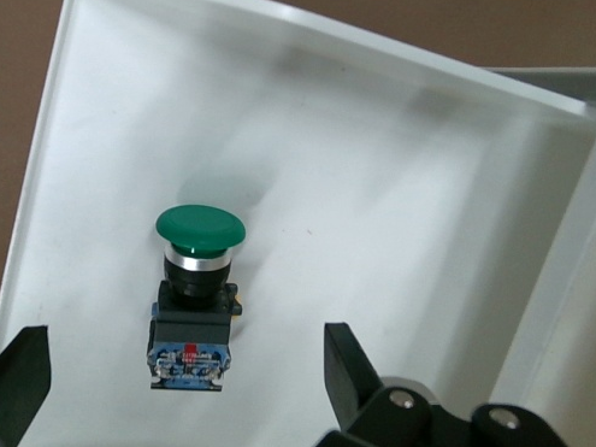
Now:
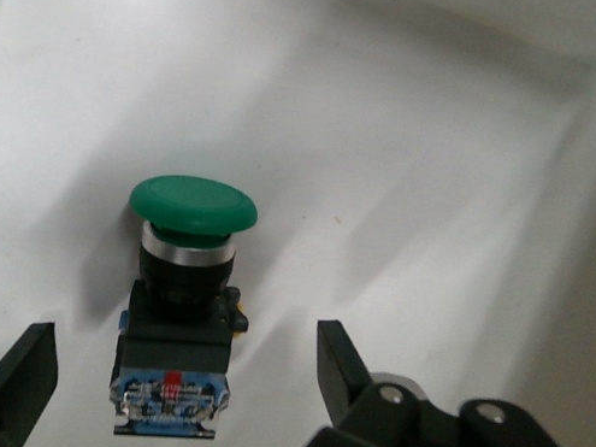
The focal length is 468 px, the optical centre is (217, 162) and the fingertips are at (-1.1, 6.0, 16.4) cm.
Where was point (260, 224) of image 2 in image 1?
[250, 237]
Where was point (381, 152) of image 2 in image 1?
[339, 181]
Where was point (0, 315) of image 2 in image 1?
[65, 307]
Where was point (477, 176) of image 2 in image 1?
[413, 196]
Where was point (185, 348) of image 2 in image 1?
[198, 327]
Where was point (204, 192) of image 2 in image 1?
[207, 218]
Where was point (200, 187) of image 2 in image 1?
[205, 215]
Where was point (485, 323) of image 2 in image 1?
[428, 305]
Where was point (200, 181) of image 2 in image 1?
[205, 209]
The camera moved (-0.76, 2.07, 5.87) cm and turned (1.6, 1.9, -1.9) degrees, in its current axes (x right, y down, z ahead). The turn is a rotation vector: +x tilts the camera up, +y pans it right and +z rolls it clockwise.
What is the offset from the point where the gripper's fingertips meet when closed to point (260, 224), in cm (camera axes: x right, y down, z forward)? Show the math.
Match in image 1: (250, 237)
Lens distortion: small
Corrected for the turn = (250, 237) rotated by (-1.6, -1.9, 1.9) degrees = (232, 251)
Shift in x = 232 − 260 = -28 px
Pixels from centre = 232 − 217 = 15 px
Depth = (focal length × move right − pixels from centre × move ahead) ÷ shift = (468 × (-0.76) − 15 × 5.87) ÷ (-28) = (-355.68 − 88.05) ÷ (-28) = -443.73 ÷ (-28) = 15.8 cm
Right of the camera = (x − centre x) × depth ÷ focal length = (260 − 217) × 15.8 ÷ 468 = 1.5 cm
Down from the camera = (y − centre y) × depth ÷ focal length = (224 − 162) × 15.8 ÷ 468 = 2.1 cm
From the fingertips = (right, down, depth) − fingertips = (1.5, 2.1, 15.8) − (-1.1, 6.0, 16.4) = (2.6, -3.9, -0.6) cm
Between the fingers? no
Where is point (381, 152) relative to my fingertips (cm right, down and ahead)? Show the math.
Match in image 1: (339, 181)
Lens distortion: small
Corrected for the turn = (339, 181) rotated by (-1.6, -1.9, 1.9) degrees = (322, 198)
Shift in x = 322 − 381 = -59 px
Pixels from centre = 322 − 217 = 105 px
Depth = (focal length × move right − pixels from centre × move ahead) ÷ shift = (468 × (-0.76) − 105 × 5.87) ÷ (-59) = (-355.68 − 616.35) ÷ (-59) = -972.03 ÷ (-59) = 16.5 cm
Right of the camera = (x − centre x) × depth ÷ focal length = (381 − 217) × 16.5 ÷ 468 = 5.8 cm
Down from the camera = (y − centre y) × depth ÷ focal length = (152 − 162) × 16.5 ÷ 468 = -0.4 cm
From the fingertips = (right, down, depth) − fingertips = (5.8, -0.4, 16.5) − (-1.1, 6.0, 16.4) = (6.9, -6.4, 0.1) cm
Between the fingers? no
